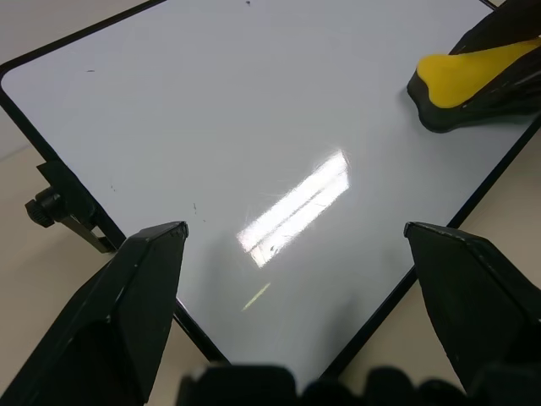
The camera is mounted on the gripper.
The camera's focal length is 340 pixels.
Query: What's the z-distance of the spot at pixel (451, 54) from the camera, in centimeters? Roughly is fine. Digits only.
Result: 17
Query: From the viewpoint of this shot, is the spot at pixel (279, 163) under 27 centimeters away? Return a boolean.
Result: True
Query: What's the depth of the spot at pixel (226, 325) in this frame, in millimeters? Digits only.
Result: 116
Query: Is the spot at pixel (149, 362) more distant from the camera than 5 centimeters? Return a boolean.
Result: True
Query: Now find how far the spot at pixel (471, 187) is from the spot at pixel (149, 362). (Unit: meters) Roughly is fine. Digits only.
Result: 0.15
